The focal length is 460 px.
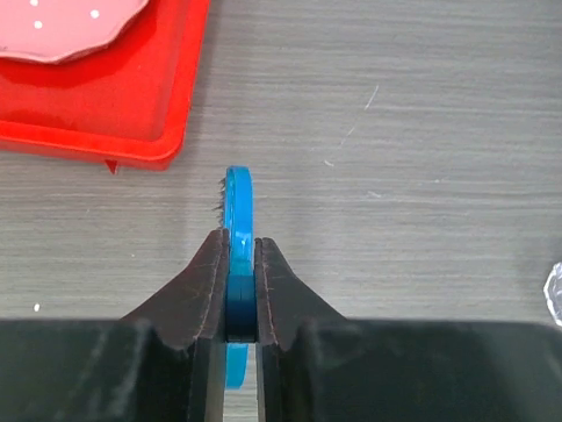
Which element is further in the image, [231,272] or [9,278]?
[9,278]

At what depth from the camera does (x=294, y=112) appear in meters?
0.409

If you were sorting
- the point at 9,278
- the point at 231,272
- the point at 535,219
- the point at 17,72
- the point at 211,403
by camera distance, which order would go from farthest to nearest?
the point at 535,219 > the point at 17,72 > the point at 9,278 > the point at 231,272 > the point at 211,403

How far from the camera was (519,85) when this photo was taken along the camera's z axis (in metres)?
0.448

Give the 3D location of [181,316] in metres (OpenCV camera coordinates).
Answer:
(-0.018, 0.019, 0.080)

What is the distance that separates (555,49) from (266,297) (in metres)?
0.497

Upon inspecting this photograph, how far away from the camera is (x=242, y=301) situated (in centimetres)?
10.9

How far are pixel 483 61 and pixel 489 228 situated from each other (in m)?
0.167

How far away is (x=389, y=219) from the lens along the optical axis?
0.397 meters

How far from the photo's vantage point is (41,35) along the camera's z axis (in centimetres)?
38.1

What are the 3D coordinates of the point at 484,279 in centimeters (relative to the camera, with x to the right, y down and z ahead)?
(17.1, 5.7, 39.5)

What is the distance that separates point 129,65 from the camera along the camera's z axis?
396 mm

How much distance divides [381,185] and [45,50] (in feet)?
1.041

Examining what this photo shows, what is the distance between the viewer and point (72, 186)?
0.366m

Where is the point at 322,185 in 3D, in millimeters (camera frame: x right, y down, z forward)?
(35, -22, 396)

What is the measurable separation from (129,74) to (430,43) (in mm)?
289

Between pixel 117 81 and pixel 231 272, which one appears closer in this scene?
pixel 231 272

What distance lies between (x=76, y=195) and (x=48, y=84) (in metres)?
0.107

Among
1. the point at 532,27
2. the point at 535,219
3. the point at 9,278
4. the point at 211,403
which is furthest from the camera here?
the point at 532,27

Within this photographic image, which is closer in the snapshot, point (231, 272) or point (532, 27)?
point (231, 272)

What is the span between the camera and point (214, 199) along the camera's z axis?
1.246ft

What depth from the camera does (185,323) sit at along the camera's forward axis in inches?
2.99

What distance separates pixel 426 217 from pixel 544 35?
240 millimetres
